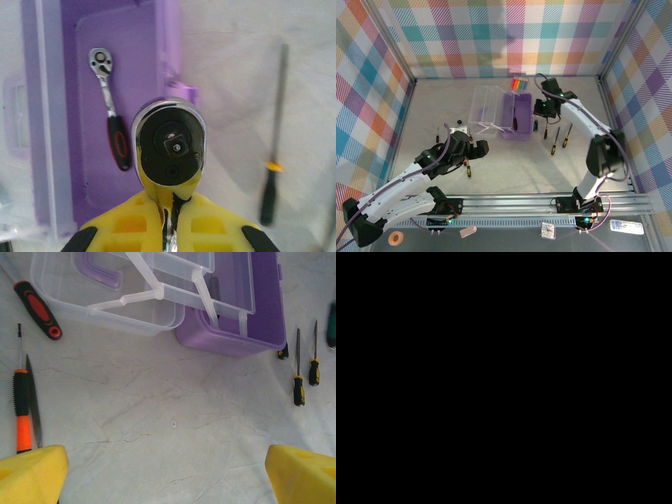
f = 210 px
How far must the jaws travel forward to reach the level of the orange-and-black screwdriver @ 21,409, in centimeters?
9.7 cm
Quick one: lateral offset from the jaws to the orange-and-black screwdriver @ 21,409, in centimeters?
left by 14.0 cm
